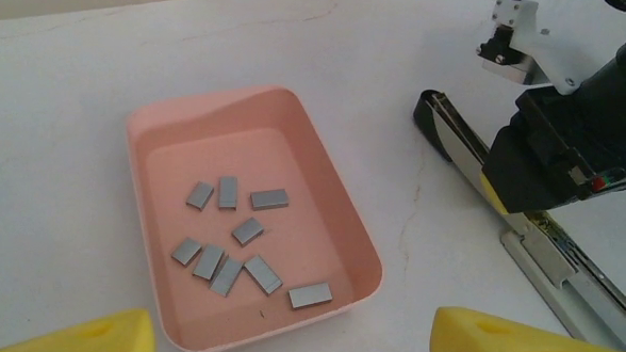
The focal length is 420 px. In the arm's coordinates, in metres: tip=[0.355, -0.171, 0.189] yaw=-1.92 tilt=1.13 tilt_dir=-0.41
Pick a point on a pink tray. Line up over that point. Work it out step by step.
Pink tray: pixel (253, 136)
Spot straight below the gripper: below the picture
Offset right in the picture: about -0.010 m
Offset up in the picture: about 0.214 m
Picture right, in the arm's axes = (cos(yaw), sin(yaw)) = (cos(-1.92), sin(-1.92)) = (-0.342, -0.940)
Picture up, in the arm's axes = (-sin(yaw), cos(yaw)) = (0.940, -0.342)
Move = offset right * picture right + offset up * picture up = -0.010 * (-0.342, -0.940) + 0.214 * (0.940, -0.342) = (0.205, -0.064) m
New position = tip + move = (0.355, -0.171) + (0.205, -0.064) = (0.560, -0.235) m
Distance to move = sqrt(0.205^2 + (-0.064)^2) = 0.215 m
Lined up to begin with (within 0.02 m)? 0.215 >= 0.02, so no
